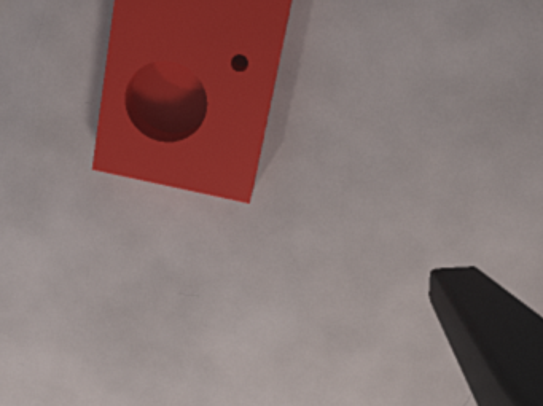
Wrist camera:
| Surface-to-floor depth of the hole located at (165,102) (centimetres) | 1.4 |
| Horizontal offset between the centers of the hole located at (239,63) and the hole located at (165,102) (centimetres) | 3.4 |
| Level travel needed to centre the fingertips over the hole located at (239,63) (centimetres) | 1.6 |
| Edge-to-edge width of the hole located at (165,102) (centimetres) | 3.3 |
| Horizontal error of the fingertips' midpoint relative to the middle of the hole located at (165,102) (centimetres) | 4.9 |
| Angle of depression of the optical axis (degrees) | 68 |
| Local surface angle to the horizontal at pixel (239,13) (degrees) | 0 |
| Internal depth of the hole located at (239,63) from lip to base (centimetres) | 1.0 |
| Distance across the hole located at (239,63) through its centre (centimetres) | 0.7 |
